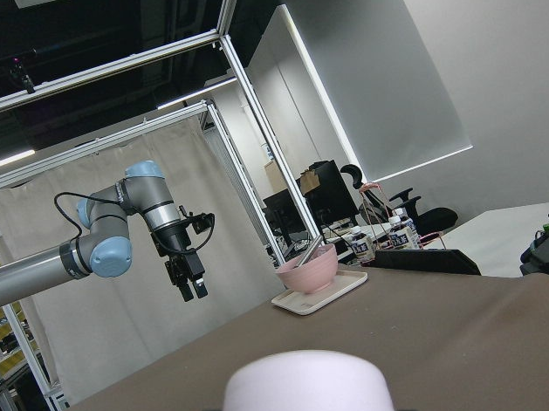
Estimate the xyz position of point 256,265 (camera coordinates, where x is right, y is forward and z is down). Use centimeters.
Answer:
(-8.9, 196.5, 29.3)

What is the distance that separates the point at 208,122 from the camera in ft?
6.907

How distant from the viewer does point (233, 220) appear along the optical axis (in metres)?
1.976

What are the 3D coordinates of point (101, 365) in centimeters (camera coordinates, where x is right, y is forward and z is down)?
(-74.0, 172.7, 68.5)

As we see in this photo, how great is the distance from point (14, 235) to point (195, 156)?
861mm

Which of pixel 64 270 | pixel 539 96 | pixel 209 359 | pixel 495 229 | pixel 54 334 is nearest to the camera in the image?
pixel 64 270

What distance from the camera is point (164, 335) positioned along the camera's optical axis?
1809 millimetres

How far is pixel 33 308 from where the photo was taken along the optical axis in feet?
5.894

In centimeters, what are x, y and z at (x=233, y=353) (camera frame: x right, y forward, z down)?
(-9.9, 97.7, 35.9)

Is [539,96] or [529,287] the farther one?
[539,96]

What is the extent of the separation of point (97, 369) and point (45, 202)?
76.6cm

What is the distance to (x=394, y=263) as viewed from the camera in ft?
3.465

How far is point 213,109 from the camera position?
2.041 meters

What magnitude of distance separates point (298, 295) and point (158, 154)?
108.8cm

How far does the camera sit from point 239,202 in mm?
2001

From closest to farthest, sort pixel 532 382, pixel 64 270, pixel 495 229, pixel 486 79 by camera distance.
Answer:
1. pixel 532 382
2. pixel 64 270
3. pixel 495 229
4. pixel 486 79

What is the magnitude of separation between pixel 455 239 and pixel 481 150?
6.086ft

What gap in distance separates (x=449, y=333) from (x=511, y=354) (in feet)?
0.396

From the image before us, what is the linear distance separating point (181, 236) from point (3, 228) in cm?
129.5

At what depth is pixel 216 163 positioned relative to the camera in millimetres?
2002

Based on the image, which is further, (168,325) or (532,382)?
(168,325)

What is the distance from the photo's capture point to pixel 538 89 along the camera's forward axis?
7.996ft

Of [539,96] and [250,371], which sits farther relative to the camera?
[539,96]
